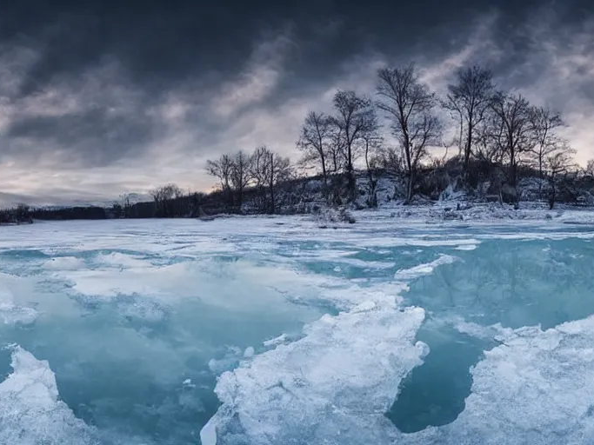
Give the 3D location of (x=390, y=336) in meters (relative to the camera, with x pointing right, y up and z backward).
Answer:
(0.68, -0.89, -4.49)

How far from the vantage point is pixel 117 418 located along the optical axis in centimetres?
276

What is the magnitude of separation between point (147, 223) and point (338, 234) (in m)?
17.2

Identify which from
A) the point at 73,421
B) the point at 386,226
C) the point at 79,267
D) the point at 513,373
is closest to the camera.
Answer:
the point at 73,421

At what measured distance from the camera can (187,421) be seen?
2819 mm

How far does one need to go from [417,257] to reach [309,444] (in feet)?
23.7

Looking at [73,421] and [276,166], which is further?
[276,166]

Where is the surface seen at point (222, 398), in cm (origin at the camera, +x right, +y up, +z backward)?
(-45, -103, -312)

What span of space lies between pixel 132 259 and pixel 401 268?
4426mm

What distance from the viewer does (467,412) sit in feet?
10.7

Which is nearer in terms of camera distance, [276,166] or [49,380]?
[49,380]

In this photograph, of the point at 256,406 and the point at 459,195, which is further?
the point at 459,195

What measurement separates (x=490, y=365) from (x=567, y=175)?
3360cm

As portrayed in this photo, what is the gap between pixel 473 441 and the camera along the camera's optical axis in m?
2.95

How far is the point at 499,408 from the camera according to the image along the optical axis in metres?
3.34

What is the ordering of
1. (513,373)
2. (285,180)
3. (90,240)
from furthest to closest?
(285,180), (90,240), (513,373)

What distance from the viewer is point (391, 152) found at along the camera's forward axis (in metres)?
36.3

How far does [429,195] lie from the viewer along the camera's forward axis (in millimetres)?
34116

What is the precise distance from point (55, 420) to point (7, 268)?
6.45 m

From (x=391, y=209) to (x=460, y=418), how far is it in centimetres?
2422

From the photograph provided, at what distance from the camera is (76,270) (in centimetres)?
768

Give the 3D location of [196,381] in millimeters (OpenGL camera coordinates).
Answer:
(-638, -1013, -3340)

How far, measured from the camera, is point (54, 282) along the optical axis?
6490mm
